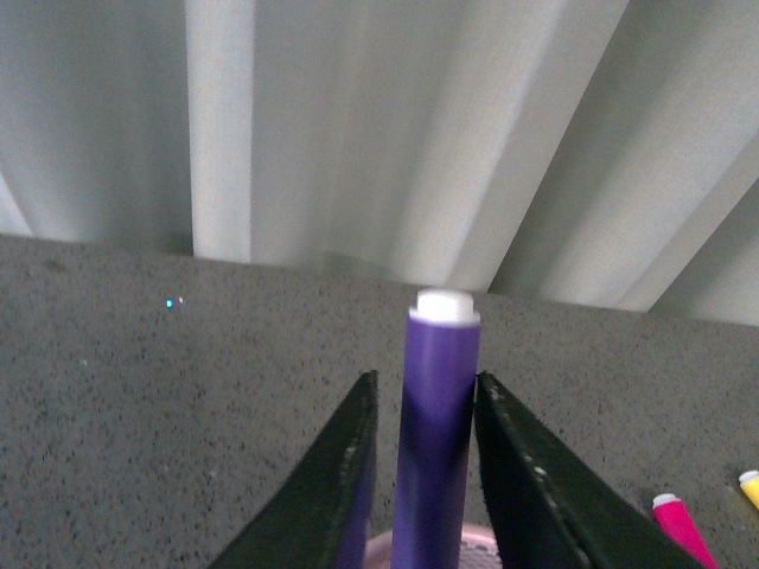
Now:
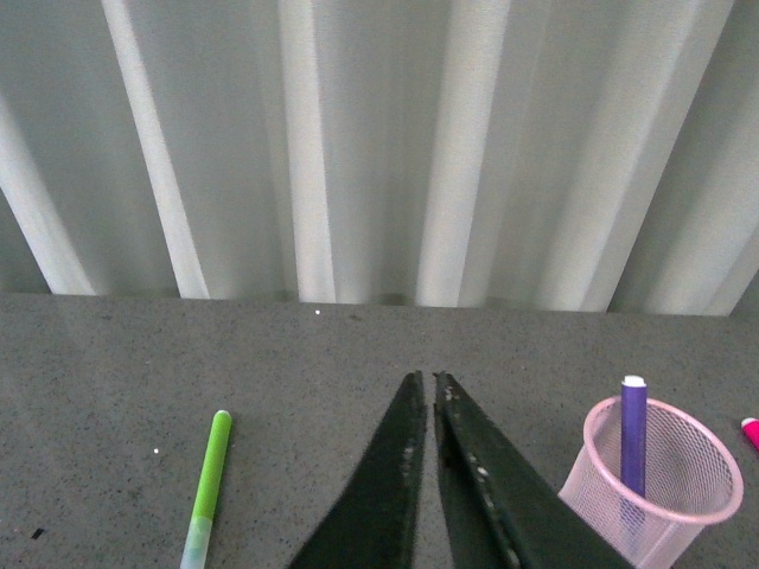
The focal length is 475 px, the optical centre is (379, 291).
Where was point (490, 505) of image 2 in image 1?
on the gripper
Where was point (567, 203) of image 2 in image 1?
[437, 106]
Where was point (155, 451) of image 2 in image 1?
out of view
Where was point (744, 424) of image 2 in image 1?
[660, 504]
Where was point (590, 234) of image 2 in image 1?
[466, 163]
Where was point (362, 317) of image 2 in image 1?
[69, 265]
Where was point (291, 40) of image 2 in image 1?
out of view
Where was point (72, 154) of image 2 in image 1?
out of view
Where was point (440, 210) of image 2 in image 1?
[198, 79]
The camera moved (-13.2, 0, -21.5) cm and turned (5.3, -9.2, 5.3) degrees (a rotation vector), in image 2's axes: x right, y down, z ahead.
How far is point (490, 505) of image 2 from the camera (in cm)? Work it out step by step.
Same point in image 1: it moves with the camera, so can't triangulate
Depth ≈ 6.4 cm
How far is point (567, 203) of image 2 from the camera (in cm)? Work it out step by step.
Same point in image 1: (437, 106)
Lens distortion: small
With the camera's turn undone = (437, 106) rotated by (-5.3, 9.2, -5.3) degrees = (498, 142)
Parallax in x = 498 - 567 = -69 px
Pixels from centre = 498 - 379 = 119 px
Depth = (focal length * move right - pixels from centre * move ahead) / parallax = (475 * (-13.2) - 119 * (-21.5)) / (-69) = (-6270 - (-2558.5)) / (-69) = -3711.5 / (-69) = 53.8 cm
